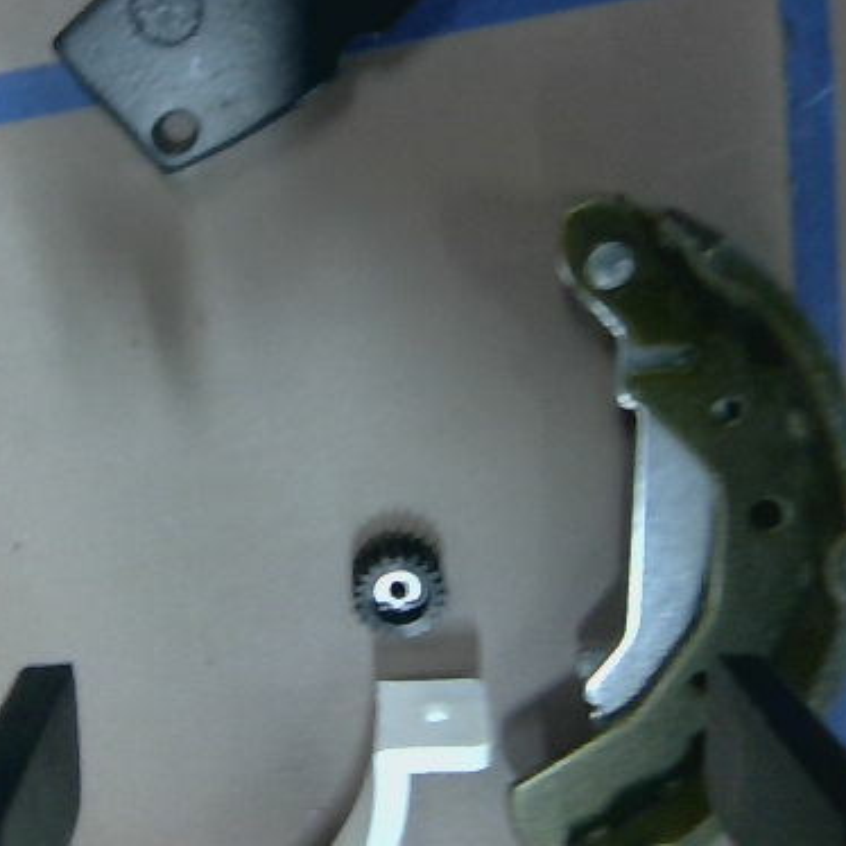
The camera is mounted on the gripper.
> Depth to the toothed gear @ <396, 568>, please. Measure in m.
0.235
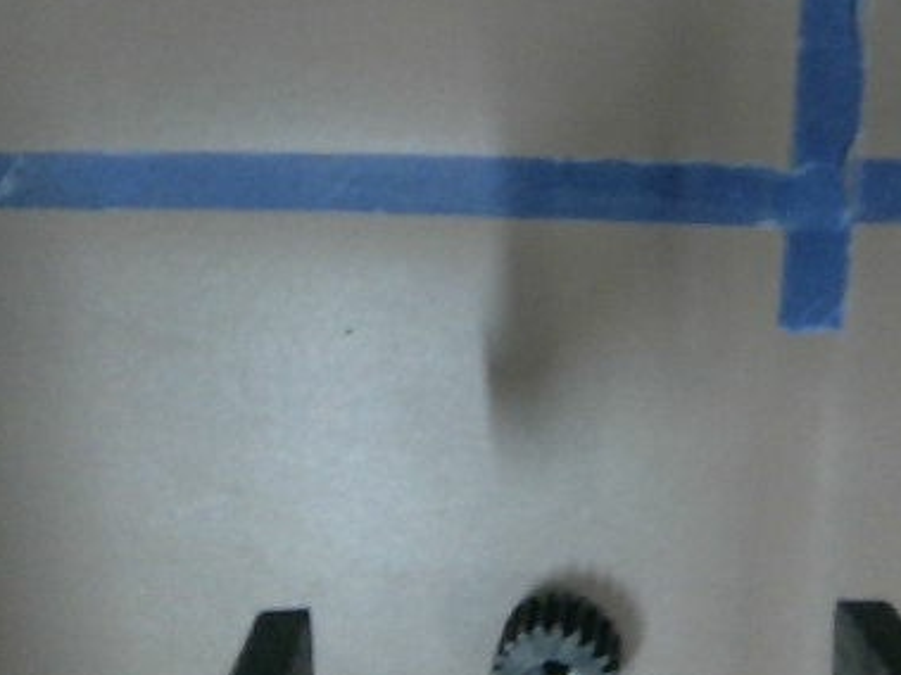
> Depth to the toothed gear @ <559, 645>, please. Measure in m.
0.193
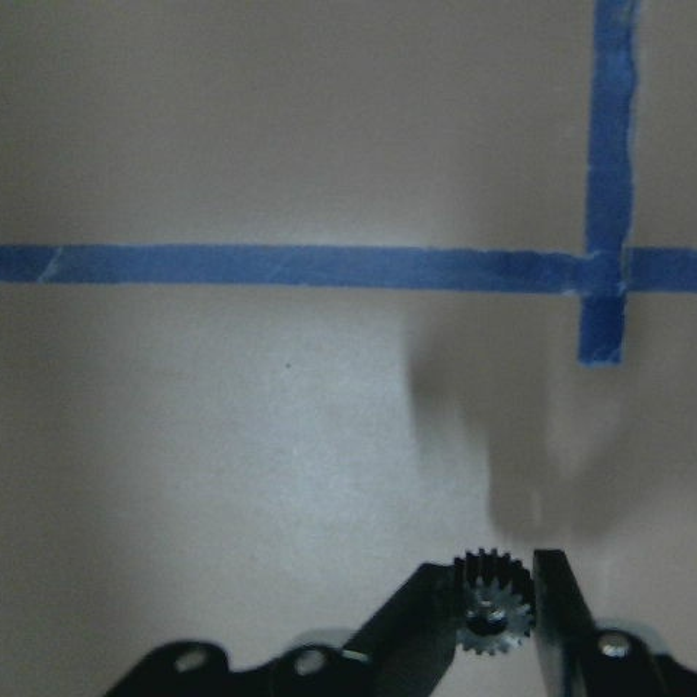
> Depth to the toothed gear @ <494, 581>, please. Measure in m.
0.141
